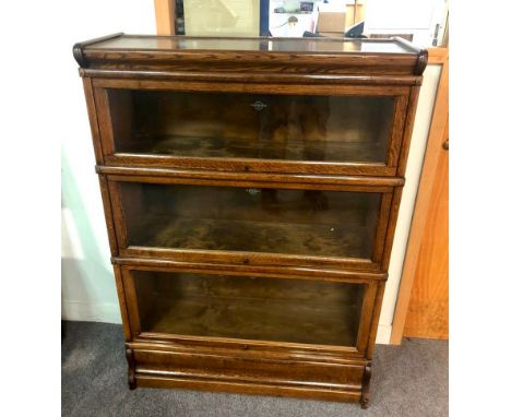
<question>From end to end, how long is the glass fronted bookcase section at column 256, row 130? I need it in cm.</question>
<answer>87 cm</answer>
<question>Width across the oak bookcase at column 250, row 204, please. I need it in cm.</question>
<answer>88 cm</answer>
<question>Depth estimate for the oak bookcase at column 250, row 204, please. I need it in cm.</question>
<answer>186 cm</answer>
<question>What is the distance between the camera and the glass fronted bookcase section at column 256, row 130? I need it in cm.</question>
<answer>174 cm</answer>
